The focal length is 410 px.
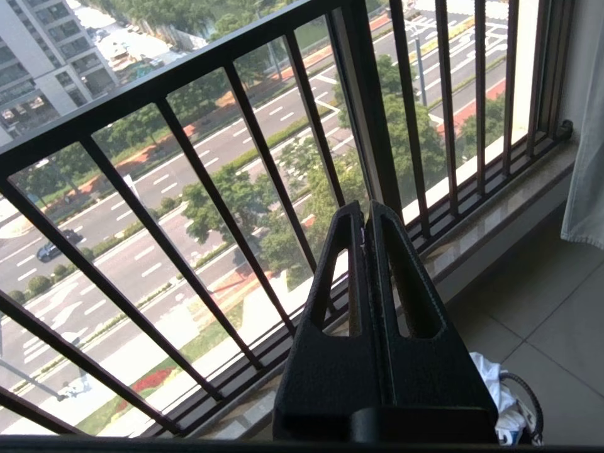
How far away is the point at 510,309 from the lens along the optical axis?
1.396 m

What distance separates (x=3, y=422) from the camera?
2.845 ft

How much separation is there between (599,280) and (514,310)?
0.308 meters

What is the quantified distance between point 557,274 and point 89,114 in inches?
59.49

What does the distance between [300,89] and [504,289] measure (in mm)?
1082

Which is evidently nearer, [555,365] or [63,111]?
[63,111]

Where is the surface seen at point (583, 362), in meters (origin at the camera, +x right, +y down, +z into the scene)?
(0.864, 0.418, 1.192)

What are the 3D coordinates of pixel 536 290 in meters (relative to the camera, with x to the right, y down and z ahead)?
(0.838, 0.231, 1.408)

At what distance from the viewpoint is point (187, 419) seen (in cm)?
112.5

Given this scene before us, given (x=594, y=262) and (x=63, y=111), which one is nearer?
(x=63, y=111)

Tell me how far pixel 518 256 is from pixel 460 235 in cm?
38.5

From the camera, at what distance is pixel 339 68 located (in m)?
0.907

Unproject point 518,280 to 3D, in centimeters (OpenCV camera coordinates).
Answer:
(80.1, 19.9, 146.1)

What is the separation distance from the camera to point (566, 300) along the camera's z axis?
4.421ft

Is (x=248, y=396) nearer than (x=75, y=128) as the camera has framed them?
No

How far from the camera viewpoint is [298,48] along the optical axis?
32.34 inches

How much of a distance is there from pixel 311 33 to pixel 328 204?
0.418 metres

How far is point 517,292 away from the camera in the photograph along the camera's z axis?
142.9 cm

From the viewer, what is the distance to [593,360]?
3.896 feet

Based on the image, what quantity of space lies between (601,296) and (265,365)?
3.720ft

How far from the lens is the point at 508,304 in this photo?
1.411m
